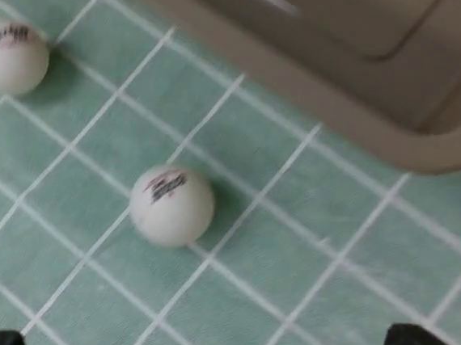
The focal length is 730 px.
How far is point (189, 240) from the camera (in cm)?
34.1
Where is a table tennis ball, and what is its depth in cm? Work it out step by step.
Location: (171, 198)
Edge pixels: (130, 196), (212, 216)
Apparent span = sqrt((212 - 130)^2 + (216 - 196)^2) = 84 px
Actual span ≈ 3.9 cm
Depth = focal length * actual span / apparent span = 730 * 3.9 / 84 = 33.9 cm
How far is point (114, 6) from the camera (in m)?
0.405
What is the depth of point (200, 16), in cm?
29.5
